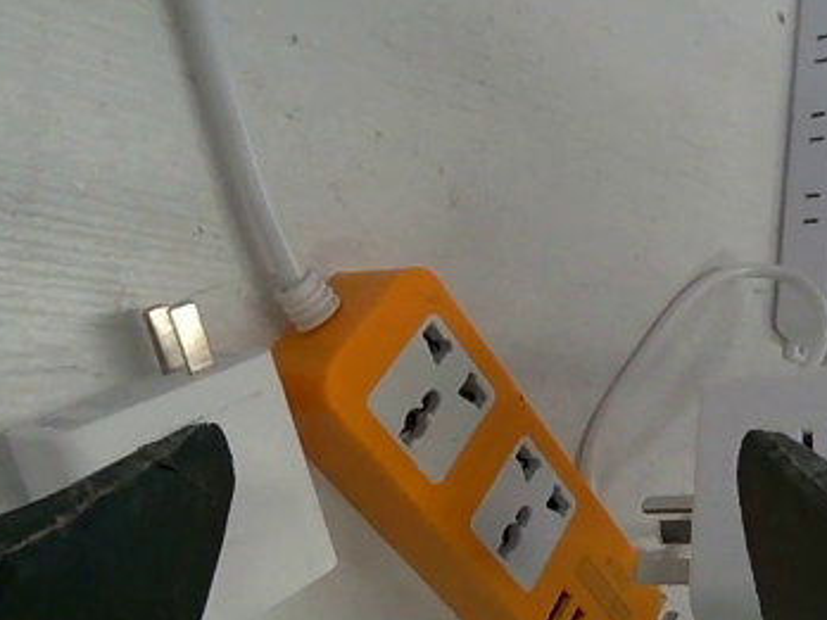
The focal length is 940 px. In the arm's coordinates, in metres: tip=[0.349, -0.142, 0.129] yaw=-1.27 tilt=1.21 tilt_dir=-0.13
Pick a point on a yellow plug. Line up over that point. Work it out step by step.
Yellow plug: pixel (414, 419)
Where the gripper would land: (149, 454)
Gap right in the picture ≈ 0.061 m
Gap up in the picture ≈ 0.010 m
Picture right, in the arm's axes = (cos(yaw), sin(yaw)) = (cos(-1.27), sin(-1.27)) = (0.296, -0.955)
Picture up, in the arm's axes = (-sin(yaw), cos(yaw)) = (0.955, 0.296)
Move = gap right × picture right + gap up × picture up = 0.061 × (0.296, -0.955) + 0.010 × (0.955, 0.296) = (0.028, -0.055) m
New position = tip + move = (0.349, -0.142) + (0.028, -0.055) = (0.377, -0.197) m
Length of the move = √(0.028² + (-0.055)²) = 0.062 m
Lined up before moving (within 0.02 m)? 0.062 ≥ 0.02, so no
